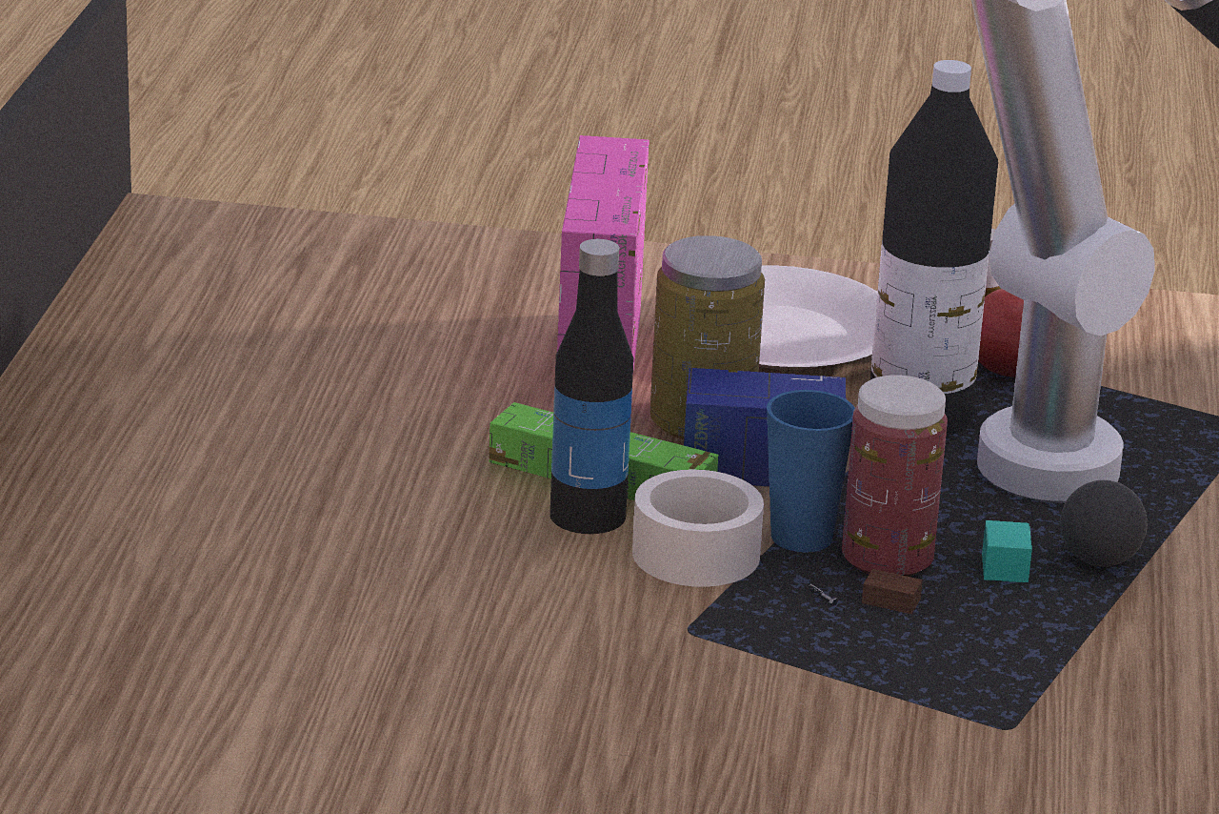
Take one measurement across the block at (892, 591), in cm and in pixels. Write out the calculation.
Physical size ≈ 4.4 cm
Edge pixels: (863, 585), (920, 597)
Apparent size = √((920 − 863)² + (597 − 585)²) = 58 px
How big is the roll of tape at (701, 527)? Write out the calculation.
Physical size ≈ 9.7 cm
Edge pixels: (633, 524), (760, 531)
Apparent size = √((760 − 633)² + (531 − 524)²) = 127 px
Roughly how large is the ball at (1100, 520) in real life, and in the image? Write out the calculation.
Physical size ≈ 6.5 cm
Edge pixels: (1073, 492), (1133, 553)
Apparent size = √((1133 − 1073)² + (553 − 492)²) = 86 px
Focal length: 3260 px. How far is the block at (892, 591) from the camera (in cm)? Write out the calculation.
Depth = focal length × physical size / apparent size = 3260 × 4.4 / 58 = 247.3 cm
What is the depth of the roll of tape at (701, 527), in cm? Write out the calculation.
Depth = focal length × physical size / apparent size = 3260 × 9.7 / 127 = 249.0 cm
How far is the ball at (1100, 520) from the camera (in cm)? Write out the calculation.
Depth = focal length × physical size / apparent size = 3260 × 6.5 / 86 = 246.4 cm
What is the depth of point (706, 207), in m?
5.257
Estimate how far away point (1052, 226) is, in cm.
251.6
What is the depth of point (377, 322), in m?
2.863
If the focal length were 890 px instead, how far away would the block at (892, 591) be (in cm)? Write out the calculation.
Depth = focal length × physical size / apparent size = 890 × 4.4 / 58 = 67.5 cm
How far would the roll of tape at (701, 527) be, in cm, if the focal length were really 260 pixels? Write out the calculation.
Depth = focal length × physical size / apparent size = 260 × 9.7 / 127 = 19.9 cm
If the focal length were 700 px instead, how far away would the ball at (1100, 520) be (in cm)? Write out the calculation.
Depth = focal length × physical size / apparent size = 700 × 6.5 / 86 = 52.9 cm
